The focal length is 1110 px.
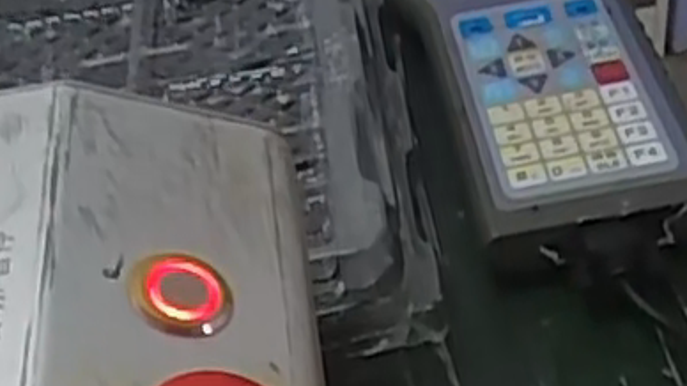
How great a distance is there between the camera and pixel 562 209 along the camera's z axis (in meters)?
0.378

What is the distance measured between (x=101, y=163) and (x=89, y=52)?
21.5 centimetres

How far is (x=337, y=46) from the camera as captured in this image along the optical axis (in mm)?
402

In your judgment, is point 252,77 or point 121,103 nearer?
point 121,103

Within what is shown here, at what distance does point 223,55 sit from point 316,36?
0.036m

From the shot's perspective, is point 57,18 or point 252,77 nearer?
point 252,77

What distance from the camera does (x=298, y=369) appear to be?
0.231 metres

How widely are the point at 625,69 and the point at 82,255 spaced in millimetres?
258

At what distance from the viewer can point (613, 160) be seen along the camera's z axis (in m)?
0.391

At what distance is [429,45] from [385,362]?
0.510ft

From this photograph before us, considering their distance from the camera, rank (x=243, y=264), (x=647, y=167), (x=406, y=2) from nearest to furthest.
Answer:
(x=243, y=264)
(x=647, y=167)
(x=406, y=2)

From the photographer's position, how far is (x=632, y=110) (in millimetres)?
404

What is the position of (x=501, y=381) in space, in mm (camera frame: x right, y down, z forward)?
(52, 62, 367)

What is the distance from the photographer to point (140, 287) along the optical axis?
231 mm

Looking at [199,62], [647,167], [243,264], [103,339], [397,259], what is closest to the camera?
[103,339]

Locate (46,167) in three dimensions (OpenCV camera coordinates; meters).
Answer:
(-0.064, -0.006, 0.246)

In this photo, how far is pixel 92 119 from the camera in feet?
0.850

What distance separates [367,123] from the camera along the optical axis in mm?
379

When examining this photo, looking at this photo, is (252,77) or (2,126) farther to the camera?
(252,77)

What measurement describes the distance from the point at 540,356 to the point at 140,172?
17.2cm

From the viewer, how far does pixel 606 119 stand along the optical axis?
1.328ft

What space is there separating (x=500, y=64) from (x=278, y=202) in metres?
0.194

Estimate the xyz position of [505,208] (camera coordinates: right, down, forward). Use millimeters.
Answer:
(56, 5, 383)
